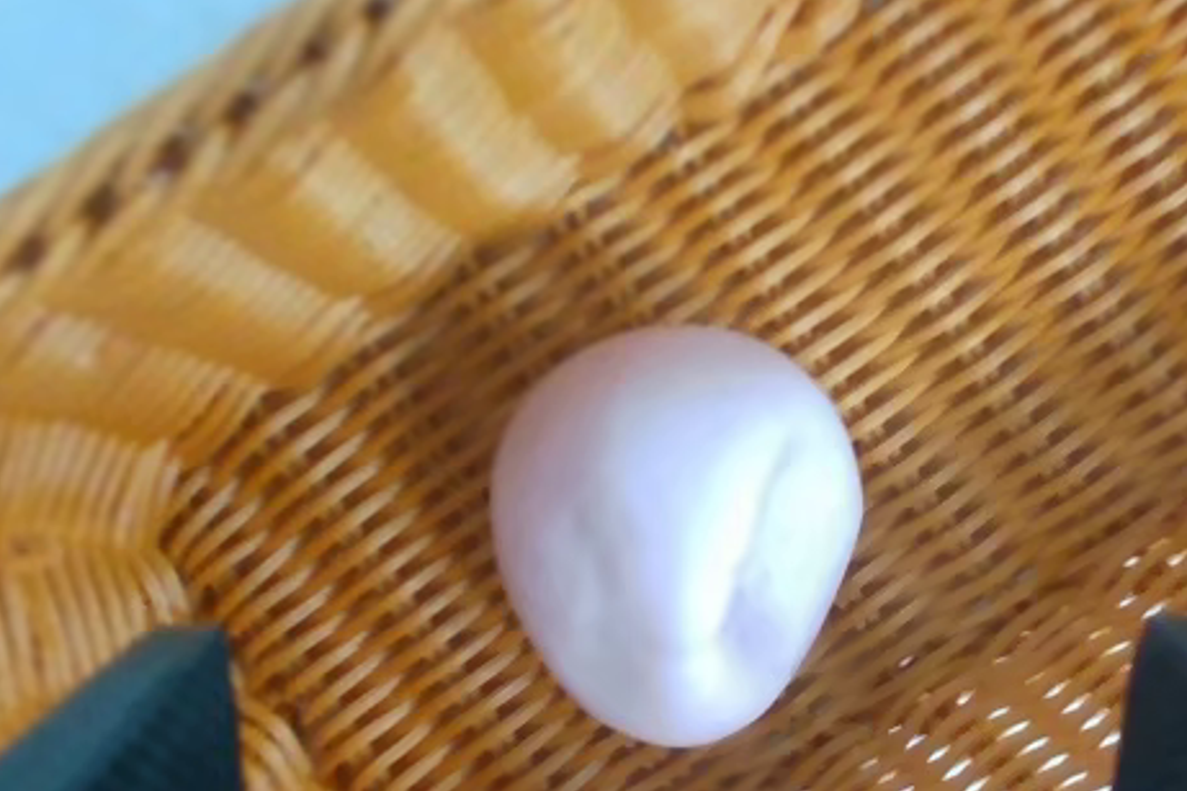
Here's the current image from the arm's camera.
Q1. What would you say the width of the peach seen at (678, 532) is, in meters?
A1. roughly 0.061 meters

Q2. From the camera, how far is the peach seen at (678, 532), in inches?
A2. roughly 9.4 inches

